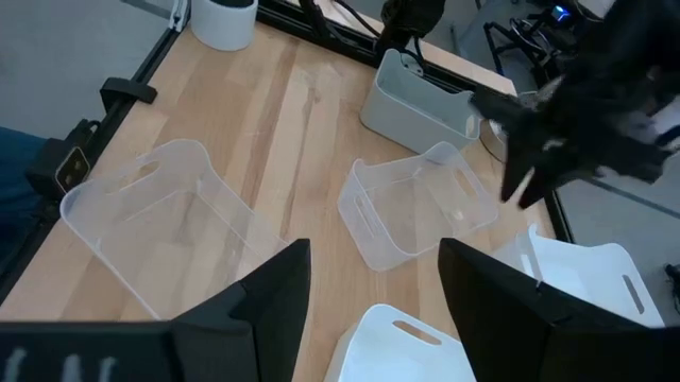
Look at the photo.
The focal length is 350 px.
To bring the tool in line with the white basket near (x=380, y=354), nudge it right.
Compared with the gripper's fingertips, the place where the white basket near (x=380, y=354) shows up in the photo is lower.
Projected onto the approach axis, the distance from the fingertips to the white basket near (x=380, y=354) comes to 7.9in.
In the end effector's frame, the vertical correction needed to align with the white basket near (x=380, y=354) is 9.8in down.
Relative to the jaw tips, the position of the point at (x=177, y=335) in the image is lower.
